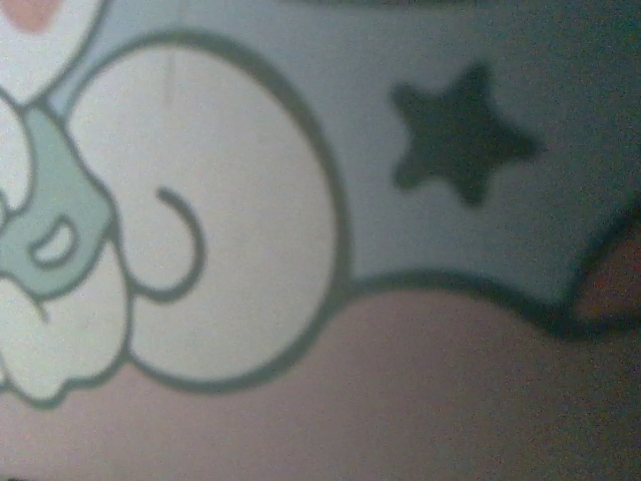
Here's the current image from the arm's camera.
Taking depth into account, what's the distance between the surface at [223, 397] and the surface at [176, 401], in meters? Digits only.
0.004
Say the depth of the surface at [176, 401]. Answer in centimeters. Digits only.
2.6
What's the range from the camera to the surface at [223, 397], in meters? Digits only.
0.025
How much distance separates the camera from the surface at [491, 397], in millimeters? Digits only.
30
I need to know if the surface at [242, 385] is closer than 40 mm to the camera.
Yes
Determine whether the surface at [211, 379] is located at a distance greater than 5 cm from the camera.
No
